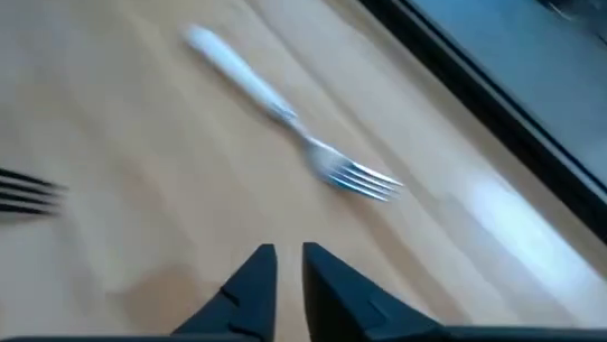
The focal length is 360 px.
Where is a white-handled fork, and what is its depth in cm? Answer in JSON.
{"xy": [283, 112], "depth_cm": 23.5}
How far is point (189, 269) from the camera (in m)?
0.183
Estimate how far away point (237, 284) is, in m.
0.077
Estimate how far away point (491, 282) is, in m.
0.212
